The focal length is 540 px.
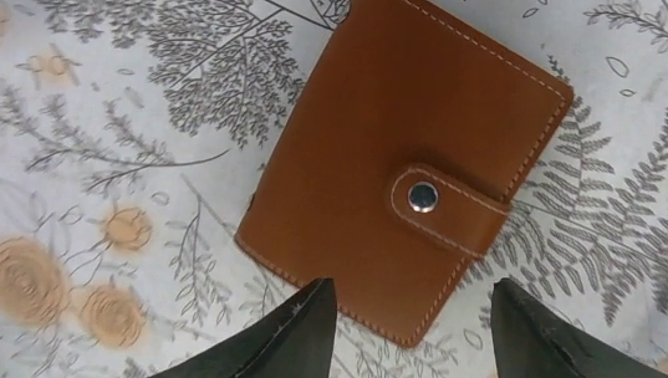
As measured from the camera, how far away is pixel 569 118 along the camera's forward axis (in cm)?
17.5

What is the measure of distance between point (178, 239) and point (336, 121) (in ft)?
0.281

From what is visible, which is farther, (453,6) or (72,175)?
(72,175)

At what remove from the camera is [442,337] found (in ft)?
0.651

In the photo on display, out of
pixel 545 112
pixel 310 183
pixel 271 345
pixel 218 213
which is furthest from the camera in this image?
pixel 218 213

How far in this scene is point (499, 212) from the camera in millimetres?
169

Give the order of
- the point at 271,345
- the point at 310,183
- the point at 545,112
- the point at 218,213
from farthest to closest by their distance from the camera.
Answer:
the point at 218,213
the point at 310,183
the point at 545,112
the point at 271,345

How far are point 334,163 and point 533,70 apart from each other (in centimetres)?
7.1

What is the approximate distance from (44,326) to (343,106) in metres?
0.168

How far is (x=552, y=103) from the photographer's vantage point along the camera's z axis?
16.5 cm

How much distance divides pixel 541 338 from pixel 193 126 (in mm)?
160

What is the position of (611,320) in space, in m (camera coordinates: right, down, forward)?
(0.100, 0.047, 0.180)

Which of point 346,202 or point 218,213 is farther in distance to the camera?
point 218,213

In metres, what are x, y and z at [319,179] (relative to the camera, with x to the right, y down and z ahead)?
(-0.004, -0.003, 0.186)

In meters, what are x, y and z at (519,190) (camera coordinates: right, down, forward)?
(0.065, 0.000, 0.183)

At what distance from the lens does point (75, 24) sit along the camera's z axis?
0.221 m

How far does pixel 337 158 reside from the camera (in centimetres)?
18.3

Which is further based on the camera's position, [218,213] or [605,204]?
[218,213]

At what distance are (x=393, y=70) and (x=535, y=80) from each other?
45mm

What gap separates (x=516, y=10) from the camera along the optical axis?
176mm

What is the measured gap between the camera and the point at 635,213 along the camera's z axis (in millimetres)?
173

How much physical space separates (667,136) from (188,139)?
0.172m

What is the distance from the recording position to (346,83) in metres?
0.179
